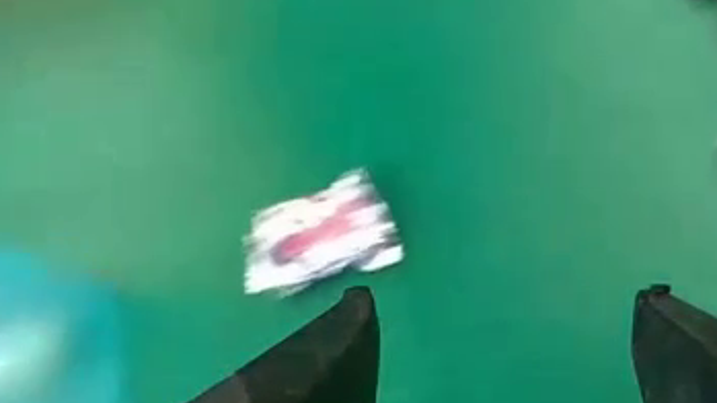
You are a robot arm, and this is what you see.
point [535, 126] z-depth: 21.5 cm
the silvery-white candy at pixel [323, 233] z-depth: 23.4 cm
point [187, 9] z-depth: 30.7 cm
